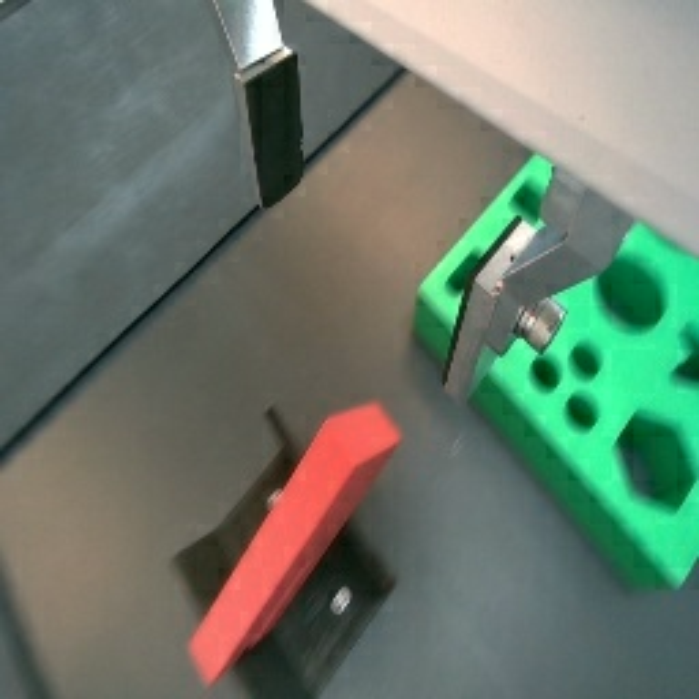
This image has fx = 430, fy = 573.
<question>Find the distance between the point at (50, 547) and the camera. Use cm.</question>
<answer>Its depth is about 35 centimeters.</answer>
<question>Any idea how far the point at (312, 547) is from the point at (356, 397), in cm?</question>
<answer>Somewhere around 14 centimeters.</answer>
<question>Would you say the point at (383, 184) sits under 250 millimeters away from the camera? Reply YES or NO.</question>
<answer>NO</answer>
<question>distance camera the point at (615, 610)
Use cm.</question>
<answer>Looks like 31 centimeters.</answer>
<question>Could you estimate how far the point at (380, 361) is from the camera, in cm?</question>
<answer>I'd say 38 centimeters.</answer>
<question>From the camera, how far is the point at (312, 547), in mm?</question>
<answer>Estimated at 246 millimeters.</answer>
